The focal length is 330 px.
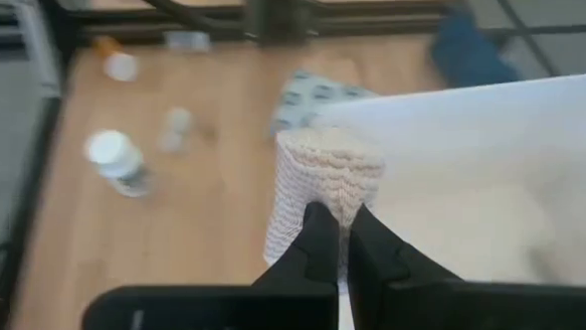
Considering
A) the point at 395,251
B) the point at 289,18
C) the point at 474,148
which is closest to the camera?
the point at 395,251

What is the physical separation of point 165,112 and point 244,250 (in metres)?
0.25

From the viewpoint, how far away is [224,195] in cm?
44.2

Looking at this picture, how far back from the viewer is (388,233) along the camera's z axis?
0.08 m

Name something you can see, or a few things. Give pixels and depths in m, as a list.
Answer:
- beige roll [321,193]: 0.109 m

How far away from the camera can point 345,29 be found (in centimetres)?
61.0

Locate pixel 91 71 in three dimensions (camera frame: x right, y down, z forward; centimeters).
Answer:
(-32.7, -15.1, 53.3)

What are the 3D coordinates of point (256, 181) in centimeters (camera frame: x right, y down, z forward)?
(-5.0, 2.3, 45.5)

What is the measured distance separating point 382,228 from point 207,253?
35.5 centimetres

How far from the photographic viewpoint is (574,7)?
2133 mm

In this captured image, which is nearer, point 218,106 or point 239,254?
point 239,254

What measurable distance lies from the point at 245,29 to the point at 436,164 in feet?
1.32

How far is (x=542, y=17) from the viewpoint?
2060 mm

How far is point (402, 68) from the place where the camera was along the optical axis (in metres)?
0.58

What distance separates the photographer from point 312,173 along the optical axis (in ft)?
0.36

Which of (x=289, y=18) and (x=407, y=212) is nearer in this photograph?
(x=407, y=212)

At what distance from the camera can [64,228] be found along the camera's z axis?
1.333 feet

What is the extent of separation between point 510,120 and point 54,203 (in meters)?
0.54
